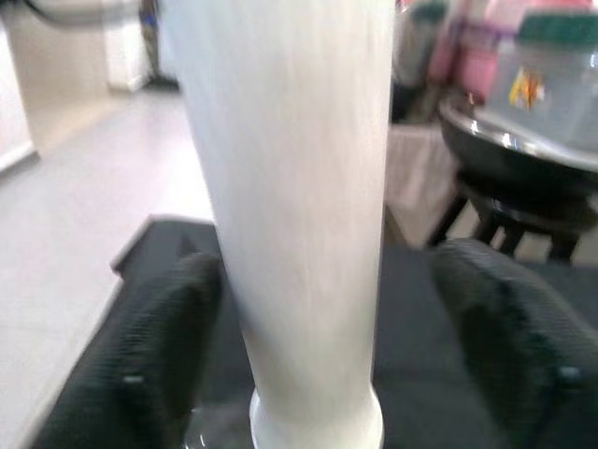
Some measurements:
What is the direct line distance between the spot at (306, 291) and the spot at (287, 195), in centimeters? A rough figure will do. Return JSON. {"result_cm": 2}
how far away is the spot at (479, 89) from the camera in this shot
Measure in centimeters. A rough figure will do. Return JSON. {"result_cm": 81}
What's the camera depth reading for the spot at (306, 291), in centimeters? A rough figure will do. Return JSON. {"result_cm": 8}
